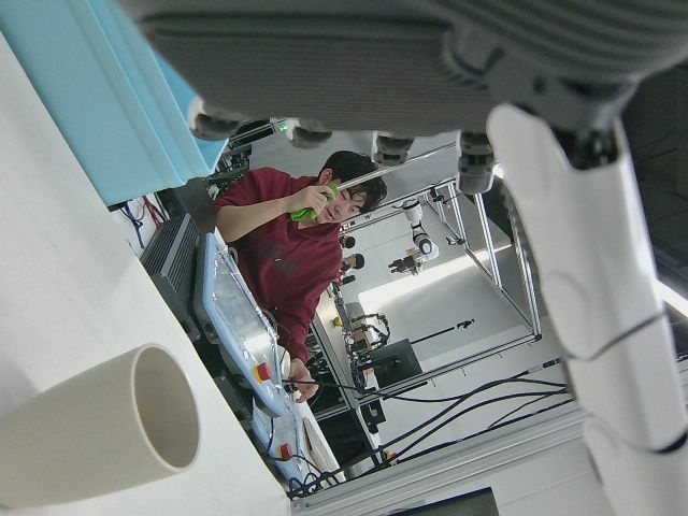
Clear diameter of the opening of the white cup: 2.8 inches
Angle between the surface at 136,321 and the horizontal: 0 degrees
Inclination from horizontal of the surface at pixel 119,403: 88 degrees
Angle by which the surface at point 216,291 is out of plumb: 89 degrees
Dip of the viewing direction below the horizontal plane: 2 degrees
